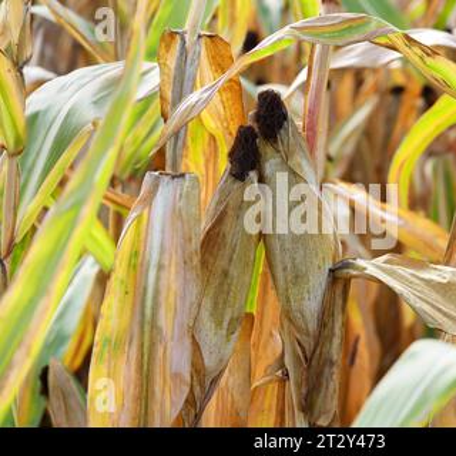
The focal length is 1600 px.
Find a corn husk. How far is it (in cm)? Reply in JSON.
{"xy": [299, 270], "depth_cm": 128.3}
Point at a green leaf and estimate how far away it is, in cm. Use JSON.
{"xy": [388, 39], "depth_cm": 135.6}
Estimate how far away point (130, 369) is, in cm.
126.6
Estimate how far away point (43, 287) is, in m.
1.105
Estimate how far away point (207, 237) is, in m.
1.290
